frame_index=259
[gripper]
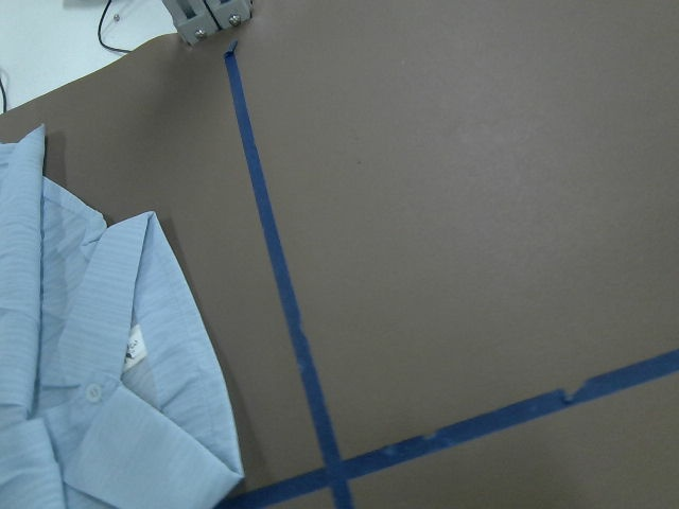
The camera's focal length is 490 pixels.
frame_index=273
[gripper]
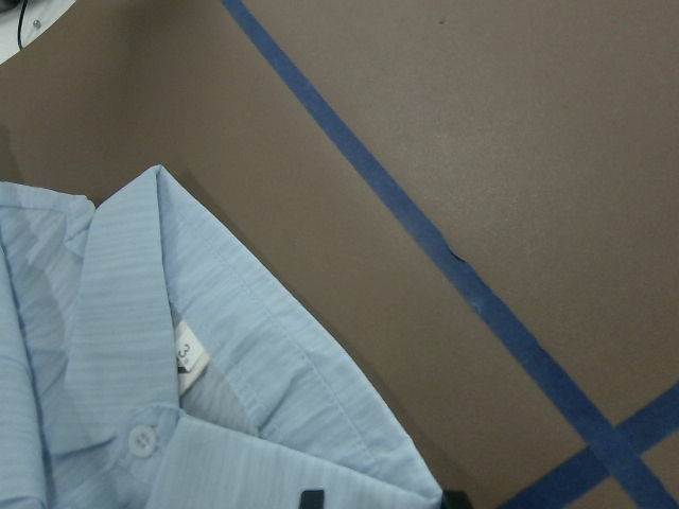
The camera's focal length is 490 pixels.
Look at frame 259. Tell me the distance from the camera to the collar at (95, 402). Roughly 31.7 centimetres
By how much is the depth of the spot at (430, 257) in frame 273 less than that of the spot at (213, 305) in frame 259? 13.3 centimetres
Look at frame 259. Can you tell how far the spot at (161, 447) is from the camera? Roughly 29.0 centimetres
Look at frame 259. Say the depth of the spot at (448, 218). Roughly 30.8 centimetres
